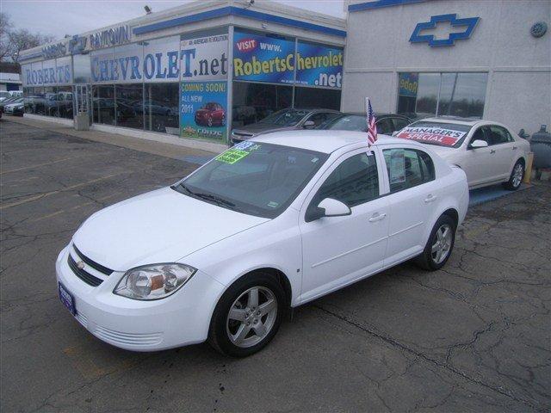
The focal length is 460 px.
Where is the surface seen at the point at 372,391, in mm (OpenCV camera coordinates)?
(648, 1242, 3049)

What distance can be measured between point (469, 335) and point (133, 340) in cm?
270

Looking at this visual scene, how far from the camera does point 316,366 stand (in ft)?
10.9

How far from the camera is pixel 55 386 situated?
3.03m

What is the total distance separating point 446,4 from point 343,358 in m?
14.3

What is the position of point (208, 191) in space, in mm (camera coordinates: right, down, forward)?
(-607, -137, 4145)

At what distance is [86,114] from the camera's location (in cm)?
2289

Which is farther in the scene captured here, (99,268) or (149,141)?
(149,141)

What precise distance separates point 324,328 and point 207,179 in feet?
5.79

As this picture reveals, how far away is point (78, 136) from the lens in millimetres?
19516

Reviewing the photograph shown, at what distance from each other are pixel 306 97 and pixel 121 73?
8.69 m

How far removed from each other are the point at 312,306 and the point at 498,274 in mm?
2432

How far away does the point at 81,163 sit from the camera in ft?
40.3

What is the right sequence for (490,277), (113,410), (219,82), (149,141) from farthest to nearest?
(149,141) > (219,82) > (490,277) > (113,410)

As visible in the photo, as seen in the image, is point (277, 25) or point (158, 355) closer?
point (158, 355)

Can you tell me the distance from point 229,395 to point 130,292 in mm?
936

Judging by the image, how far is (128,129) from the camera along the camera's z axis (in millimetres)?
19984

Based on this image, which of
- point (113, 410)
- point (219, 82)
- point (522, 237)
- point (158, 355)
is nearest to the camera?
point (113, 410)

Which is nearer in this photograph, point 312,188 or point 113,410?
point 113,410

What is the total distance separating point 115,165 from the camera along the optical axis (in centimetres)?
1209

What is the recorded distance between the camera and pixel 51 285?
4.61 m

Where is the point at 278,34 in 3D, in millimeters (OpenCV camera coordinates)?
(100, -5673, 15047)

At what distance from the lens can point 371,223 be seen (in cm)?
411
